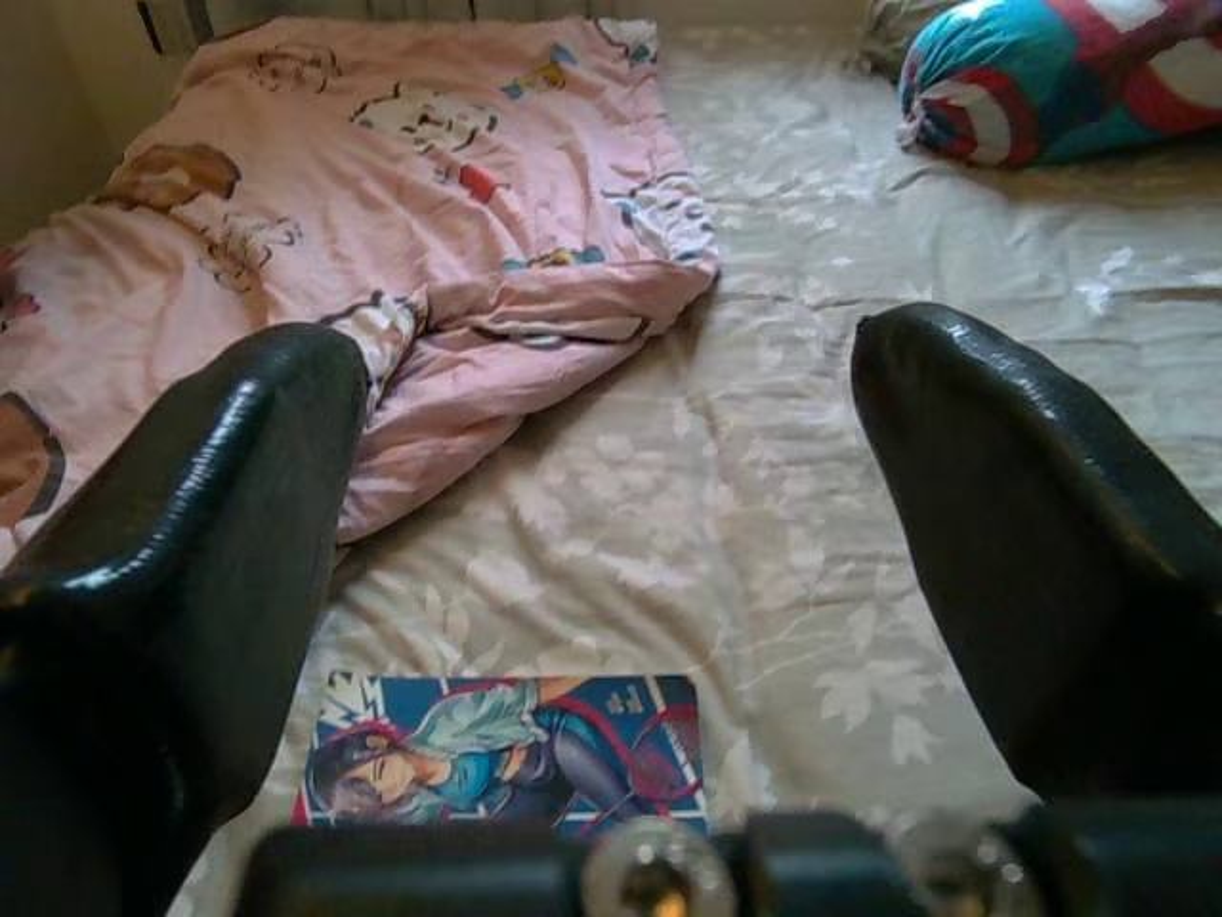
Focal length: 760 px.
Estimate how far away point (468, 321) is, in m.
0.459
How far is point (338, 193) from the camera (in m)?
0.605
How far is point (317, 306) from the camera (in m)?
0.484
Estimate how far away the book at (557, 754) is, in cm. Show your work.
Real size ≈ 15.2 cm
Opposite edges: (309, 751), (702, 756)
Size in the image = √((702 − 309)² + (756 − 751)²) = 393 px
Depth = focal length × real size / size in the image = 760 × 15.2 / 393 = 29.4 cm
